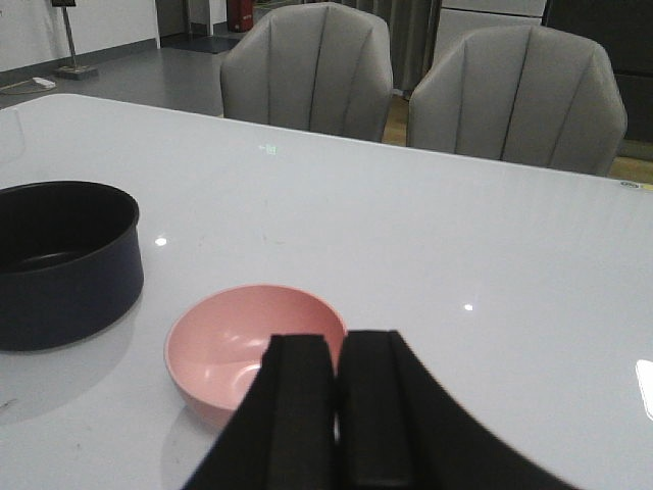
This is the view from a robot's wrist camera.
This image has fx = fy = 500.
The segment joining the surface at (294, 218) and the surface at (559, 264) has a length of 326 millimeters.
In this image, the depth of the surface at (624, 121) is roughly 1092 millimeters.
Comparing the surface at (271, 120) with the surface at (559, 264), the object at greater depth is the surface at (271, 120).
The direct distance between the surface at (383, 473) and the surface at (624, 121) works out to 1232 millimeters.
Depth-wise, the surface at (451, 252) exceeds the surface at (383, 473) by 527 millimeters.
The segment joining the surface at (451, 252) and the surface at (501, 68) has a length of 829 millimeters.
